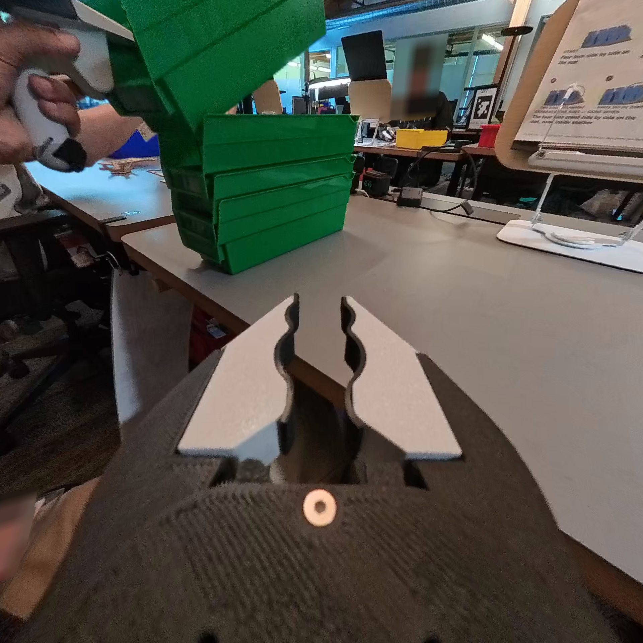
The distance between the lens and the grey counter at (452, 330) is 0.293 metres.
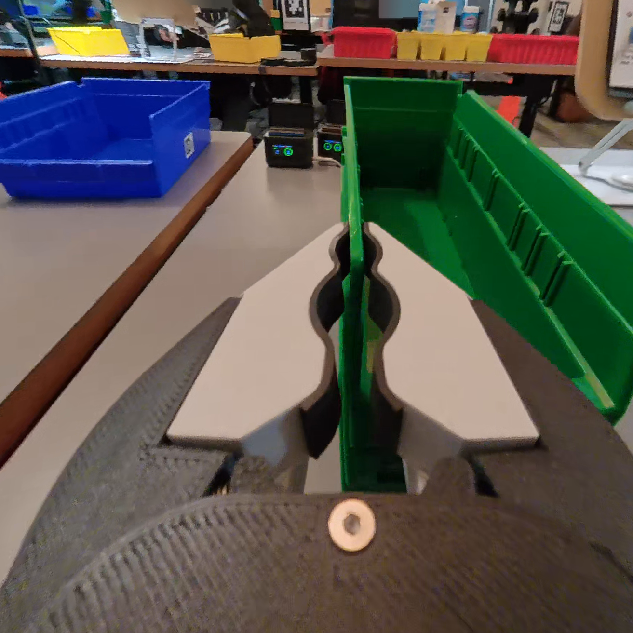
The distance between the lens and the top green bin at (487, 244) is 0.233 metres.
